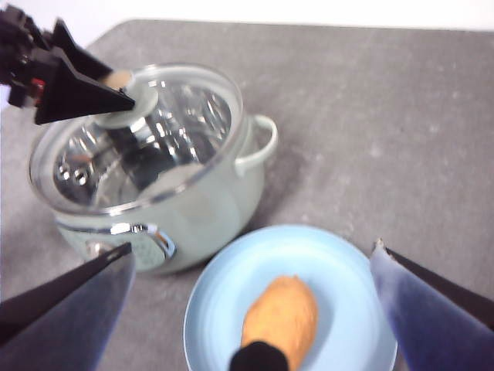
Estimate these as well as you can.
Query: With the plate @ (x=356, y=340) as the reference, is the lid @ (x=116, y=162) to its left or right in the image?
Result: left
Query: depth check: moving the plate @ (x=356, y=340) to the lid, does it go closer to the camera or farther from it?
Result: farther
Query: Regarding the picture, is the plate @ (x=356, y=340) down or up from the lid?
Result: down
